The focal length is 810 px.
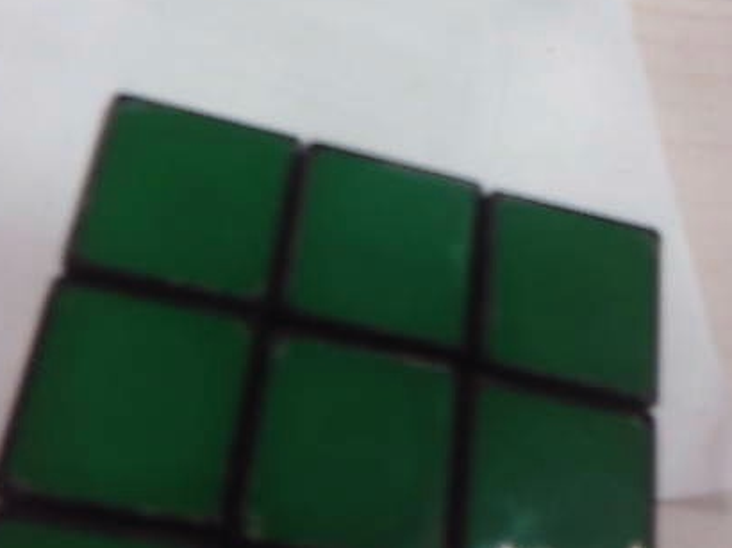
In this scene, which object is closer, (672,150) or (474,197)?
(474,197)

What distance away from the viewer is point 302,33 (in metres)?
0.148

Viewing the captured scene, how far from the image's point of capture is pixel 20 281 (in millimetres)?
122

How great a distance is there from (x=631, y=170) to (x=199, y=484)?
0.116 meters

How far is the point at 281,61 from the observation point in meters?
0.145

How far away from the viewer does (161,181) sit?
7.1cm

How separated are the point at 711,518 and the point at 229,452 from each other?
101 millimetres

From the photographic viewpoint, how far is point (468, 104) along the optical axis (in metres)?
0.152

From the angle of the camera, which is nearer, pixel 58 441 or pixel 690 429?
pixel 58 441

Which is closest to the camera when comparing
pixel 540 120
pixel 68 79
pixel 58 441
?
pixel 58 441

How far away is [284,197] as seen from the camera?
7.4 centimetres

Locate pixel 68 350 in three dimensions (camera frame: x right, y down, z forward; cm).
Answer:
(-2.5, 0.6, 6.8)

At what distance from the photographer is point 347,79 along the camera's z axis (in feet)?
0.484

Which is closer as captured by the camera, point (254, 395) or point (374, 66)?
point (254, 395)

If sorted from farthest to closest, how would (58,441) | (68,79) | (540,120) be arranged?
1. (540,120)
2. (68,79)
3. (58,441)

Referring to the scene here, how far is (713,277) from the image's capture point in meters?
0.154

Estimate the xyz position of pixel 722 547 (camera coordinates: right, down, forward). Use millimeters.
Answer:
(58, 44, 138)

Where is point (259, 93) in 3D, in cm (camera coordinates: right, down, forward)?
(-1.9, -3.2, 14.2)

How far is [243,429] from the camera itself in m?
0.069

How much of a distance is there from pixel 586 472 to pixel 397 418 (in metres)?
0.018

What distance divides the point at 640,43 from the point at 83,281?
0.444 ft

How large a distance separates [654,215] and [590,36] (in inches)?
1.54
